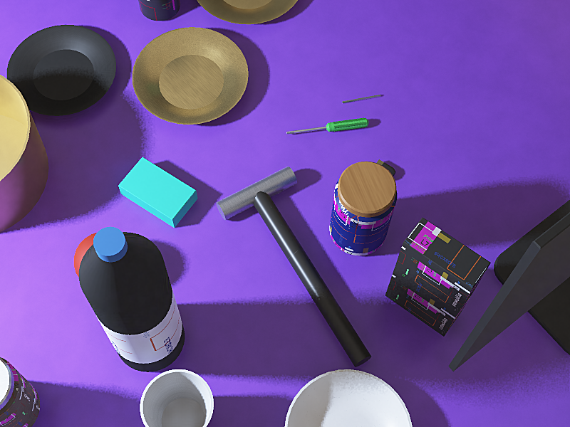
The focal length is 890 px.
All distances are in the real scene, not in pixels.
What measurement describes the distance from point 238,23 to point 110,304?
57.0 cm

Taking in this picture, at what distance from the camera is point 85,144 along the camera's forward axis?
4.069 ft

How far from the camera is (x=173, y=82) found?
4.201 feet

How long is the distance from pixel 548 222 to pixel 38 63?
0.752 m

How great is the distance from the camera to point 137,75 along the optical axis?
4.155 ft

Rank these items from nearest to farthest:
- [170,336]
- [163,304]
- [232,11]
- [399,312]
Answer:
[163,304] → [170,336] → [399,312] → [232,11]

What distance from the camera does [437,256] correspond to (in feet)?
3.229

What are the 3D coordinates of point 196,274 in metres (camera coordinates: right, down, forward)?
(-0.116, 0.079, 1.161)

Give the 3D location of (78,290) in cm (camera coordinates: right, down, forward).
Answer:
(-26.6, 10.0, 115.0)

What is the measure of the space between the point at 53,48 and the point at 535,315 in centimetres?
77.2

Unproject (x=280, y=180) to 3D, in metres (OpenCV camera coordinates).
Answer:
(-0.006, -0.044, 1.192)

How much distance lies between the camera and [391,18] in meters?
1.338

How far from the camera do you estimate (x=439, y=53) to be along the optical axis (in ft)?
4.306

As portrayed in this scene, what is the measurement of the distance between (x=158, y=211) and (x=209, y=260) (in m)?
0.093

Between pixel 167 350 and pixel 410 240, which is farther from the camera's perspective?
pixel 167 350

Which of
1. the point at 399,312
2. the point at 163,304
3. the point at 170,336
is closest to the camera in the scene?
the point at 163,304

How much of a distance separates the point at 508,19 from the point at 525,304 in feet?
1.878

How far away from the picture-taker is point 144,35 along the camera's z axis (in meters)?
1.319

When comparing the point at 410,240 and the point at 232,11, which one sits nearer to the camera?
the point at 410,240

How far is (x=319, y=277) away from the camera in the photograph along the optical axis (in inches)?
44.82

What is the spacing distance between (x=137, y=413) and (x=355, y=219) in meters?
0.355

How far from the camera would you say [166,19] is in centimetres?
132.3
